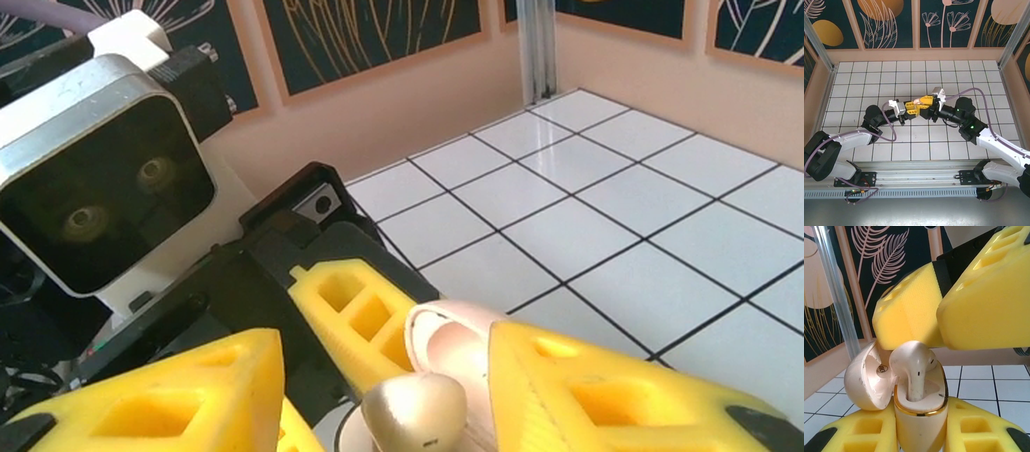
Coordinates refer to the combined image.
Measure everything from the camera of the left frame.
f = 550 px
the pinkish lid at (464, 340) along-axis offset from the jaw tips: 9 mm
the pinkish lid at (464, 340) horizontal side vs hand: Right
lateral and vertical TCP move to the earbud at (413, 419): 5 mm to the right, 9 mm down
